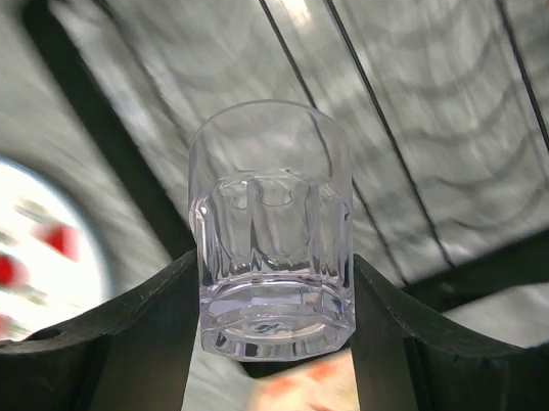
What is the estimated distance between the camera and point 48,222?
336mm

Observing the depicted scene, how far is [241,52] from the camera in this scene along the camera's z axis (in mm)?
288

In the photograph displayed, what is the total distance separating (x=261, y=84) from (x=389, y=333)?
243mm

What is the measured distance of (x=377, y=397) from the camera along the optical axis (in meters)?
0.09

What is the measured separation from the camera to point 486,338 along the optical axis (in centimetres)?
7.2

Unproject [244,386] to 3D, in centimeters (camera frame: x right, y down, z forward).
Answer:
(-2.8, 17.1, 37.7)

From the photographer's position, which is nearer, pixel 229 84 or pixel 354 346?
pixel 354 346

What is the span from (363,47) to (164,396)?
0.25m

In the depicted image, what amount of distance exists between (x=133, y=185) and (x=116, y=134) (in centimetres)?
4.2

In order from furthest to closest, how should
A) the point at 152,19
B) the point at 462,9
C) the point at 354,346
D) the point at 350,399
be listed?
the point at 350,399, the point at 152,19, the point at 462,9, the point at 354,346

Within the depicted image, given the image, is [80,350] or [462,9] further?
[462,9]

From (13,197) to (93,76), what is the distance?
0.12 meters

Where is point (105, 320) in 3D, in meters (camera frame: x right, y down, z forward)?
(-0.035, 0.024, 0.084)

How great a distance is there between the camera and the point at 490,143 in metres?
0.29

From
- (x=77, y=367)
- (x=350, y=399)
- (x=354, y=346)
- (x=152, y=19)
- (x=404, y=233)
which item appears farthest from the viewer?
(x=350, y=399)

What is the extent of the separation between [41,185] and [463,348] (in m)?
0.34

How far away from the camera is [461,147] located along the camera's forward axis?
29.0 cm

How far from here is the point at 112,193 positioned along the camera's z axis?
33.2 cm

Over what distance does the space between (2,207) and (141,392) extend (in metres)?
0.32

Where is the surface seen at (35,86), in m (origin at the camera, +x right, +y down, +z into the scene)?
(-0.183, -0.091, 0.312)

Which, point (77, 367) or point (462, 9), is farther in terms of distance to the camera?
point (462, 9)

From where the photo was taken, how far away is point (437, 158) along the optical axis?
29.5cm

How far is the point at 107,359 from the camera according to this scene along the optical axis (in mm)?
72
